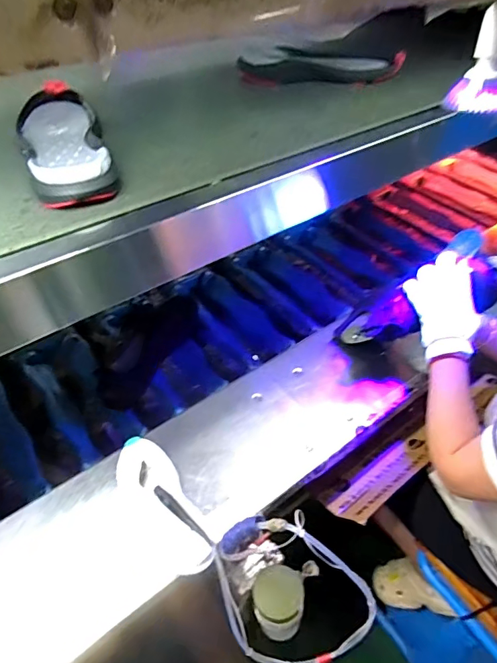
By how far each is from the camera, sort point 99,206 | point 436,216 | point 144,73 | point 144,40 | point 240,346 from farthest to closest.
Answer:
point 436,216 → point 240,346 → point 144,73 → point 99,206 → point 144,40

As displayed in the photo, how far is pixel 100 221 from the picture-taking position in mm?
588

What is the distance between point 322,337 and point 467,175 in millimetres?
887

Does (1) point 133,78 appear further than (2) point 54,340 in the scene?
No

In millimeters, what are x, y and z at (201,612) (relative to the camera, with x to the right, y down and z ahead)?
(-117, 705, 1173)

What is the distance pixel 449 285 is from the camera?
30.96 inches

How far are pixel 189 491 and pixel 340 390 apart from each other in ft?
1.161

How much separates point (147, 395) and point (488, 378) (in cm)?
79.1

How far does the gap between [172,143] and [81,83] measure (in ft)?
0.786

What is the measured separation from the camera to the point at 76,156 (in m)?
0.658

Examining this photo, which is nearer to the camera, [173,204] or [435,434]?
[173,204]

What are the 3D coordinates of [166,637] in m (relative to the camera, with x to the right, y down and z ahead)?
(-0.201, 0.744, 1.142)

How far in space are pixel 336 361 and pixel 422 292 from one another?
245mm

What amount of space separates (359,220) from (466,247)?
0.392 metres

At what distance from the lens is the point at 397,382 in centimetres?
92.7

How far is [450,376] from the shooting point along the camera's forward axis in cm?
75.5

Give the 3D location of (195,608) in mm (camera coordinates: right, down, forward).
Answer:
(-134, 692, 1172)

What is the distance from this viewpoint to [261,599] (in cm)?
68.7

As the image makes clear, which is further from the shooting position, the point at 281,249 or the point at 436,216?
the point at 436,216

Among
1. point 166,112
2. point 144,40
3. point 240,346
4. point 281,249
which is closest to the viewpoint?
point 144,40

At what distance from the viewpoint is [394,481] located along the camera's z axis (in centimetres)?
86.0

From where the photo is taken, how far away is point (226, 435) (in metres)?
0.869

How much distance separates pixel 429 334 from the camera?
0.816 m
